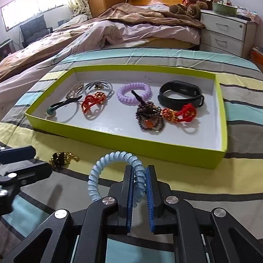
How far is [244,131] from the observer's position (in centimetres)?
16.5

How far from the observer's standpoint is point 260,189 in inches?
4.47

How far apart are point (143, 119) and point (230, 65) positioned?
279 millimetres

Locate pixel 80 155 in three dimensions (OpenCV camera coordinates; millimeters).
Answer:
(-63, 29, 180)

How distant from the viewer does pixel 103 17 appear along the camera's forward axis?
1.67 m

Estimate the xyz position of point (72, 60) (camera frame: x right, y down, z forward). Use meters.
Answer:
(-0.186, -0.219, 0.415)

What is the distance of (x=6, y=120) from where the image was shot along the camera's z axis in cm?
25.6

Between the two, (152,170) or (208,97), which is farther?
(208,97)

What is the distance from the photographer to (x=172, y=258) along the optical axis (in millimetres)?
93

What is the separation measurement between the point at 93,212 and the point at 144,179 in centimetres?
5.7

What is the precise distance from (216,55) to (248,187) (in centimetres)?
33.6

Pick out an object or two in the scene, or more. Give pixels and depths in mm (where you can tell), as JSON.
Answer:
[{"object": "light blue coil hair tie", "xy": [108, 161]}, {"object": "white nightstand", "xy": [227, 31], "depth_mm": 796}, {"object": "lime-green tray", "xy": [129, 140], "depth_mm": 148}, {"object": "quilt", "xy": [89, 36], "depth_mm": 643}]

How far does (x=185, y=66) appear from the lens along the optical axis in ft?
0.95

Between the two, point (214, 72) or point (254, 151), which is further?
point (214, 72)

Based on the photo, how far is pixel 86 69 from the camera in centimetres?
28.8

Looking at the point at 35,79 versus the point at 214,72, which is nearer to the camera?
the point at 214,72

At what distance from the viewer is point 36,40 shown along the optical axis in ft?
5.85

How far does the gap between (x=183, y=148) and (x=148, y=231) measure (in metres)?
0.08
